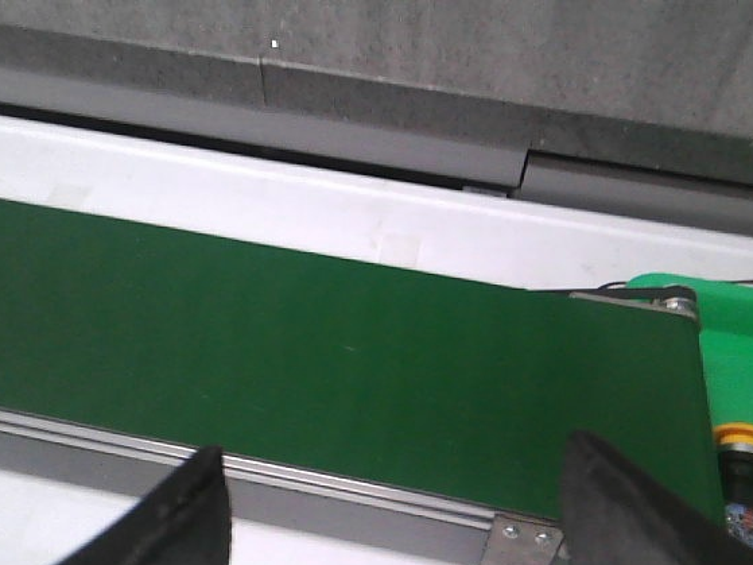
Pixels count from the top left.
Prompt: If the button located at (x=746, y=459) were nudged slightly leftward in the image, would it get farther sideways from the bracket?
Response: no

Prompt: Interpolating halfway from the bracket toward the button located at (x=746, y=459), is the new point to the left or right of where you started?
Response: right

